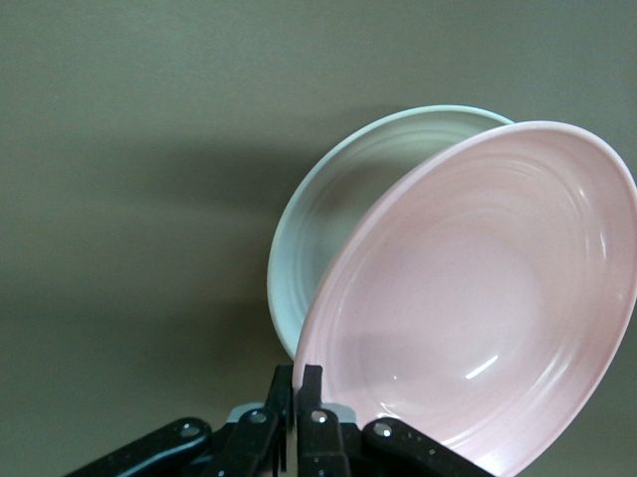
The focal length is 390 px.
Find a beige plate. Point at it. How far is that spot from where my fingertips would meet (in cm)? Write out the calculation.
Where the fingertips would meet: pixel (297, 388), depth ~ 16.4 cm
Beige plate: pixel (338, 214), depth ~ 22.3 cm
Ahead = object depth - fingertip depth = 22.3 - 16.4 = 5.9 cm
Right of the fingertips ~ 2.0 cm
Down from the fingertips ~ -7.9 cm
Distance = sqrt(ahead**2 + right**2 + down**2) = sqrt(5.9**2 + 2.0**2 + (-7.9)**2) = 10.1 cm
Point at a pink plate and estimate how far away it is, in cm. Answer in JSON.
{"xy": [483, 298], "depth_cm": 17.7}
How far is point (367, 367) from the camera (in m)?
0.17
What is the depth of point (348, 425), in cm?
12.1
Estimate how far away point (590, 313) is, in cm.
18.8
